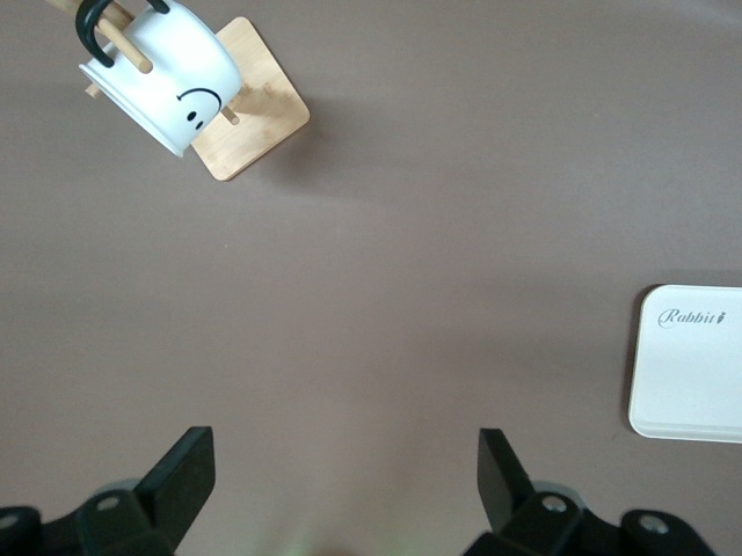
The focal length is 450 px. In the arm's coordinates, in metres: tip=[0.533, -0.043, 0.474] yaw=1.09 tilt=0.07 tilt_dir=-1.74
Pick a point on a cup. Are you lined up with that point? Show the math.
Cup: pixel (175, 82)
Going straight down, the gripper lands at: (390, 289)
Gap right in the picture ≈ -0.150 m
Gap up in the picture ≈ 0.197 m
Picture right, in the arm's axes = (cos(yaw), sin(yaw)) = (cos(1.09), sin(1.09)) = (0.462, 0.887)
Picture up, in the arm's axes = (-sin(yaw), cos(yaw)) = (-0.887, 0.462)
Move = gap right × picture right + gap up × picture up = -0.150 × (0.462, 0.887) + 0.197 × (-0.887, 0.462) = (-0.244, -0.042) m
New position = tip + move = (0.533, -0.043) + (-0.244, -0.042) = (0.289, -0.085) m
Distance to move = √((-0.244)² + (-0.042)²) = 0.248 m
Lined up (within 0.02 m)? 0.248 ≥ 0.02, so no
